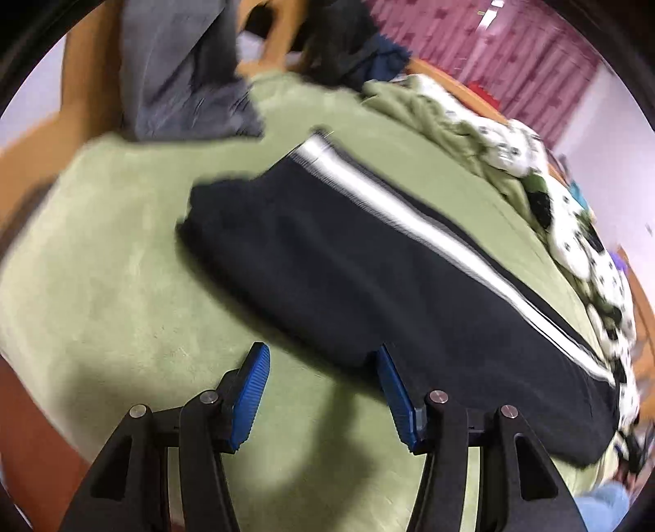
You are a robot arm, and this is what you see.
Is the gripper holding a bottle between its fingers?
No, it isn't.
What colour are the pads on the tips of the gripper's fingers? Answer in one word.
Blue
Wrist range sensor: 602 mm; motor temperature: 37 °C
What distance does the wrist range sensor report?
602 mm
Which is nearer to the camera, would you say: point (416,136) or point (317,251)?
Point (317,251)
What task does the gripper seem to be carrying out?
It seems to be handling or folding a garment laid out on a bed.
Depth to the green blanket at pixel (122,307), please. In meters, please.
0.108 meters
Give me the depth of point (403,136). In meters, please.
0.538 meters
